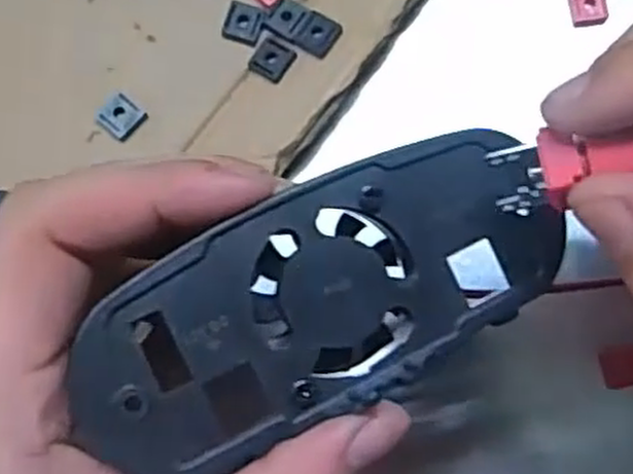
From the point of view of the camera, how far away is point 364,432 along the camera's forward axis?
6.67 inches

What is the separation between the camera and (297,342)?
0.174 metres

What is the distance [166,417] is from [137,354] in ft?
0.047

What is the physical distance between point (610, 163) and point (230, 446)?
0.318 feet

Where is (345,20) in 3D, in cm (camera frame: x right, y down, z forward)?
(1.0, -7.6, 27.6)

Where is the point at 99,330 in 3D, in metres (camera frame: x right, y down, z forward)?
(-0.044, 0.019, 0.167)

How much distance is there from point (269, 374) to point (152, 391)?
0.078 ft

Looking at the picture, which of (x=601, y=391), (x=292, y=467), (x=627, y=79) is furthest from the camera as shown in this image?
(x=601, y=391)

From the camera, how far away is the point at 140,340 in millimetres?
169

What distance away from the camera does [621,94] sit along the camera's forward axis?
13.9cm

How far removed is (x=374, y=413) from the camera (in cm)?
16.9

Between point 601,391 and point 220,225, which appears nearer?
point 220,225

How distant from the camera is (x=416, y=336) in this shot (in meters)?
0.178

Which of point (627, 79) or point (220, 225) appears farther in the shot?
point (220, 225)

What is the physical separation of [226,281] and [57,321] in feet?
0.111

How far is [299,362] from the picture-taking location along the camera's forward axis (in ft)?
0.571

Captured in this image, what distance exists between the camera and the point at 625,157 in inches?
5.81

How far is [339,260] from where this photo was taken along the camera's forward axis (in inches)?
6.95

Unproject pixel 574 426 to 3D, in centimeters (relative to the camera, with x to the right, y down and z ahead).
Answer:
(8.9, 6.5, 26.8)

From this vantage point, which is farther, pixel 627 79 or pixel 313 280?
pixel 313 280

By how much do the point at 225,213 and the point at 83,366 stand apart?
42 mm

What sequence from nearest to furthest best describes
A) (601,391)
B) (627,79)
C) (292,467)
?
(627,79), (292,467), (601,391)
